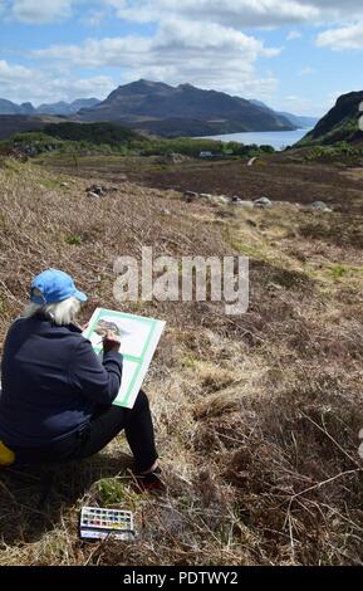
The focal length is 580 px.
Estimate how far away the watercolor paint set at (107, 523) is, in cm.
343.9
